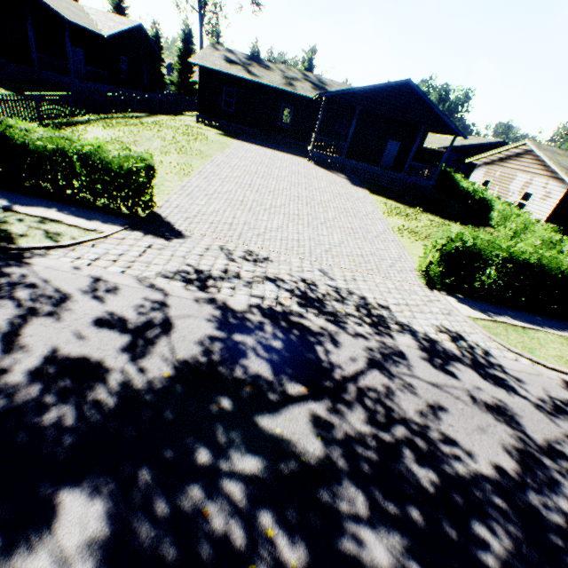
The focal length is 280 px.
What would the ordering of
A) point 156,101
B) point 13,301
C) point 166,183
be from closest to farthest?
point 13,301, point 166,183, point 156,101

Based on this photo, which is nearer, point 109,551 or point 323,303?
point 109,551

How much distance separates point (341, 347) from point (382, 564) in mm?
3384

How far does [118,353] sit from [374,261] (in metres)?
8.81

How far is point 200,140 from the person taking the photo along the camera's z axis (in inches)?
725

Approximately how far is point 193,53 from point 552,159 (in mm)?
55577

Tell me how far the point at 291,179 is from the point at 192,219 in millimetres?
8867

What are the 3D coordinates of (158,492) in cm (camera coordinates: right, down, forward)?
(-138, 229, 313)

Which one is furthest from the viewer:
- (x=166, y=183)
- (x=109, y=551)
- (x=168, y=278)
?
(x=166, y=183)

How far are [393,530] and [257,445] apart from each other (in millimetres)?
1866

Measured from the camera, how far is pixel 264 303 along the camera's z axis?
663cm

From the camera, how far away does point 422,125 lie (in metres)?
20.6

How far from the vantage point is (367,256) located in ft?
35.4

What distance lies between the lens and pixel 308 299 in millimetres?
7219

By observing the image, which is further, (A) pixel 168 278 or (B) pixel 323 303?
(B) pixel 323 303

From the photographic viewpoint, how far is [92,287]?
571 centimetres

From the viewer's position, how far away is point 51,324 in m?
4.68

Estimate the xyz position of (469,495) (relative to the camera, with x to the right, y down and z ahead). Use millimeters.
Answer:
(2568, 2938, 3941)

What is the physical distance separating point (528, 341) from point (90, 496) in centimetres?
1041

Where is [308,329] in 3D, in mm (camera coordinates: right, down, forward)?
(536, 1003, 6234)

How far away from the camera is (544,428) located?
5.42 m

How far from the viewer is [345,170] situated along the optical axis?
22.3 m

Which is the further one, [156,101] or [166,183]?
[156,101]
